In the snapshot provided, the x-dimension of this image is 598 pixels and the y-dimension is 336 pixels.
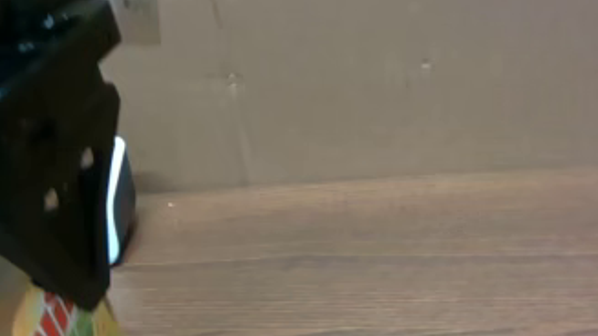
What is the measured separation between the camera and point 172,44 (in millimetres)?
611

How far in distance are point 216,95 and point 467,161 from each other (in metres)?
0.267

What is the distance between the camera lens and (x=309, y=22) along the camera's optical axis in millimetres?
584

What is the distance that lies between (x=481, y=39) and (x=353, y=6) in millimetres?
122

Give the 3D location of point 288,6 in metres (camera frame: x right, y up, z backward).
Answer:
(-0.012, 0.154, -0.582)

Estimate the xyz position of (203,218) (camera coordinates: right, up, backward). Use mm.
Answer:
(-97, -52, -596)

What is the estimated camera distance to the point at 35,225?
0.532 ft

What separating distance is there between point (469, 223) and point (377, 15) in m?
0.211

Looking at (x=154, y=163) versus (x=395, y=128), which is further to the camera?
(x=154, y=163)

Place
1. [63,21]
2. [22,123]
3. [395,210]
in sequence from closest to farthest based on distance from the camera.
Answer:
[22,123]
[63,21]
[395,210]

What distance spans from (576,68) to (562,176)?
0.101m

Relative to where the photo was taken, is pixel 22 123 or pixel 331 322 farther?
pixel 331 322

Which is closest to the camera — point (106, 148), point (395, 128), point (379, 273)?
point (106, 148)

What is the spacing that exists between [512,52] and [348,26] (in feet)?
0.503

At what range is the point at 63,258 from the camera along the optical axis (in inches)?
7.31

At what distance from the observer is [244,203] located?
617 mm

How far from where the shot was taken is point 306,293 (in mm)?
452

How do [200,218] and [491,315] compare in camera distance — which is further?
[200,218]

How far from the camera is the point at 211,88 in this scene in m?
0.625

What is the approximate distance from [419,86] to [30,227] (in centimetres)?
48.5

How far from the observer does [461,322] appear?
40.0 centimetres

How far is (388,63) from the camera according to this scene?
23.22 inches

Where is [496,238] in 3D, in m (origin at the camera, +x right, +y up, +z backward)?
(0.161, -0.059, -0.496)
